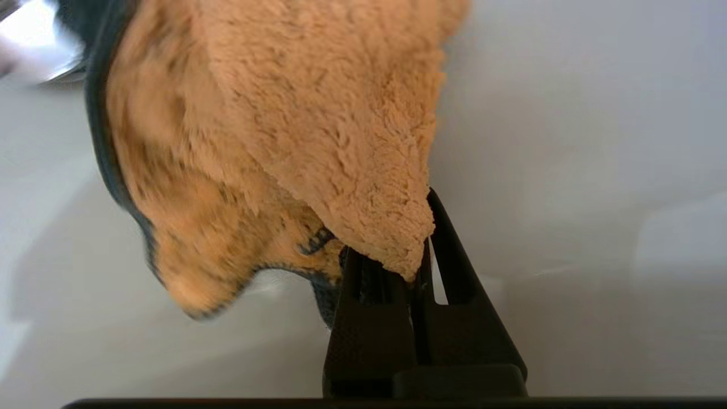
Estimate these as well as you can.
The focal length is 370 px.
What depth does the camera see point [447, 110] at, in centimetres?

13.1

Give the depth of point [445, 114] relative to the camera. Measure in centimetres.

13.1

Estimate the true distance between point [447, 110] and point [30, 83]. Measure in centimetres.

15.1

Could you estimate how far point [40, 74] is from the camera, in centimetres?

13.1

What's the camera's distance to point [30, 83], in centimetres?

13.2

Distance between point [40, 74] and point [479, 24] please
Measure in centimetres.

15.5

